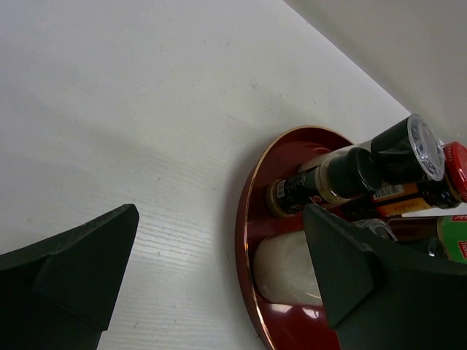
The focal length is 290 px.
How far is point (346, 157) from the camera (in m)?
0.226
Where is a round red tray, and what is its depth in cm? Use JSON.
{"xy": [286, 327], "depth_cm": 26.5}
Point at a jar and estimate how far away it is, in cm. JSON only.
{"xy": [347, 176], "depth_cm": 22.1}
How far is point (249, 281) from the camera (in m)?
0.232
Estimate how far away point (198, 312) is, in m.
0.225
